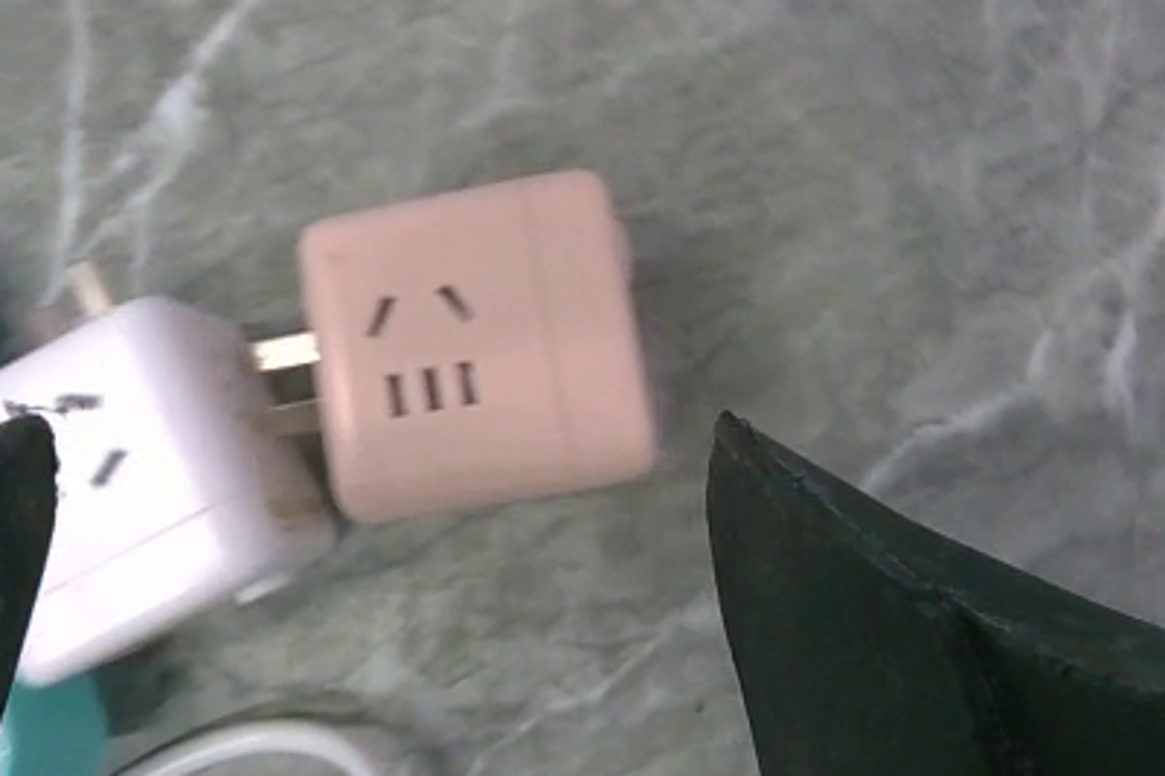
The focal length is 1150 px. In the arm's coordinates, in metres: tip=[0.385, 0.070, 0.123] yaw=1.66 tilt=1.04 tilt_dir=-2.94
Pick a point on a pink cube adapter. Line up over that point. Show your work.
Pink cube adapter: at (475, 347)
Spot straight below the gripper: (442, 462)
Offset right in the image ≈ 0.006 m
Offset up in the image ≈ 0.021 m
Image right, in the arm's axes = (cos(yaw), sin(yaw)) = (cos(1.66), sin(1.66)) = (-0.089, 0.996)
Image up, in the arm's axes = (-sin(yaw), cos(yaw)) = (-0.996, -0.089)
Move = offset right × image right + offset up × image up = 0.006 × (-0.089, 0.996) + 0.021 × (-0.996, -0.089) = (-0.021, 0.004) m
Goal = tip + move = (0.385, 0.070) + (-0.021, 0.004) = (0.364, 0.074) m
Distance to move = √((-0.021)² + 0.004²) = 0.021 m
Lined up to begin with (within 0.02 m)? 0.021 ≥ 0.02, so no
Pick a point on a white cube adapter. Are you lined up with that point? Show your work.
White cube adapter: at (137, 463)
Spot straight below the gripper: (442, 462)
Offset right in the image ≈ -0.055 m
Offset up in the image ≈ 0.000 m
Image right, in the arm's axes = (cos(yaw), sin(yaw)) = (cos(1.66), sin(1.66)) = (-0.089, 0.996)
Image up, in the arm's axes = (-sin(yaw), cos(yaw)) = (-0.996, -0.089)
Move = offset right × image right + offset up × image up = -0.055 × (-0.089, 0.996) + 0.000 × (-0.996, -0.089) = (0.005, -0.055) m
Goal = tip + move = (0.385, 0.070) + (0.005, -0.055) = (0.390, 0.015) m
Distance to move = √(0.005² + (-0.055)²) = 0.055 m
Lined up (within 0.02 m)? 0.055 ≥ 0.02, so no
